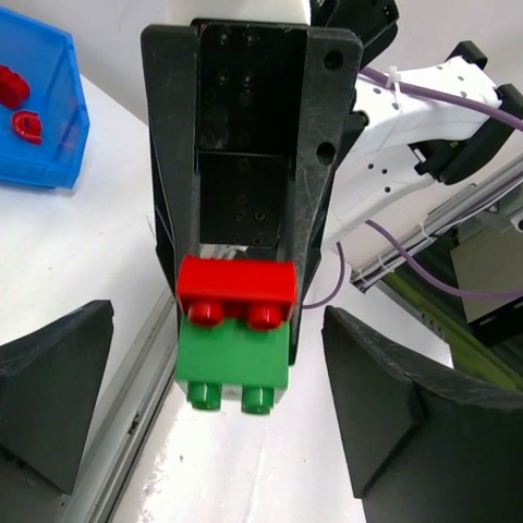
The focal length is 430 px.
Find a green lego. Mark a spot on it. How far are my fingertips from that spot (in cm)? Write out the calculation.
Where the fingertips would meet: at (214, 313), depth ≈ 14.9 cm
Green lego: at (226, 359), depth ≈ 11.7 cm
Ahead = object depth − fingertip depth = 11.7 − 14.9 = -3.2 cm
Right of the fingertips ≈ 0.4 cm
Down from the fingertips ≈ 0.9 cm
Straight-line distance = √(ahead² + right² + down²) = √((-3.2)² + 0.4² + 0.9²) = 3.3 cm
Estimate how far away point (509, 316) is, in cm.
331.2
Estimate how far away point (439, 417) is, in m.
0.06
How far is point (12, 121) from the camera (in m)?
0.60
